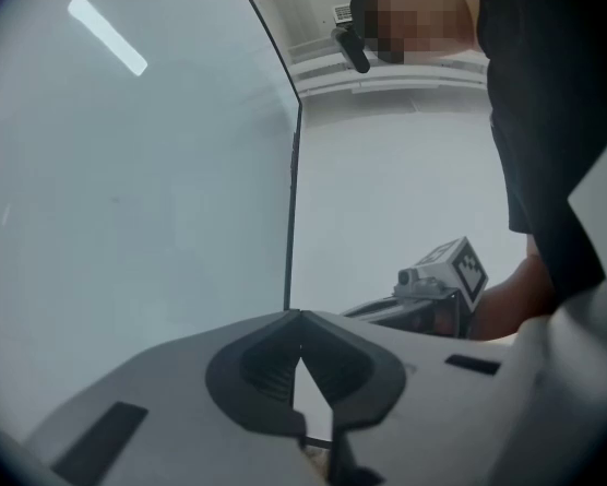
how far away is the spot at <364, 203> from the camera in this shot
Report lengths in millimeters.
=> 1061 millimetres
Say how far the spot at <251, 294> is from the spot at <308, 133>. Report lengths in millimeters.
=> 1670 millimetres
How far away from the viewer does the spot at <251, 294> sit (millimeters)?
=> 202 millimetres
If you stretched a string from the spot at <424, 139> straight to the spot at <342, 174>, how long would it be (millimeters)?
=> 783 millimetres
